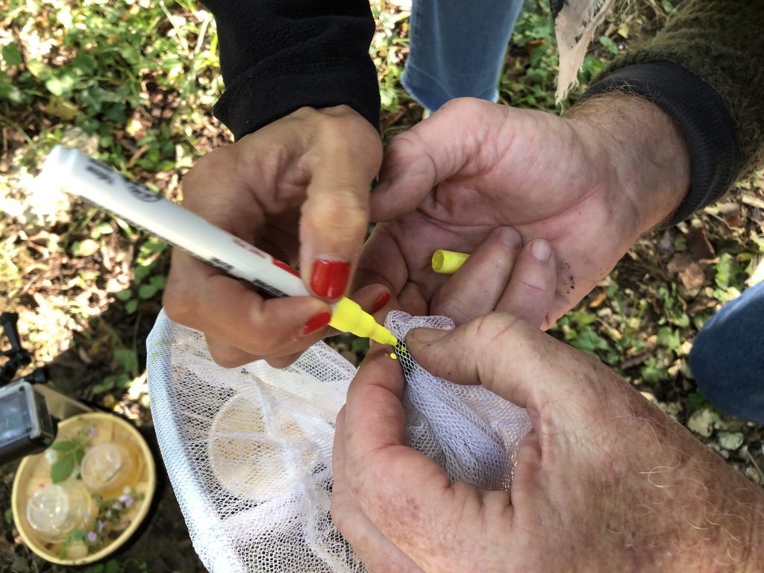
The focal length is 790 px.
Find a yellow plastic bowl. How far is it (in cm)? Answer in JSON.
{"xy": [41, 477], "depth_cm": 126.0}
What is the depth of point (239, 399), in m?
0.99
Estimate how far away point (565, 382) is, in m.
0.75
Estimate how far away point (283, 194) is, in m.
0.85
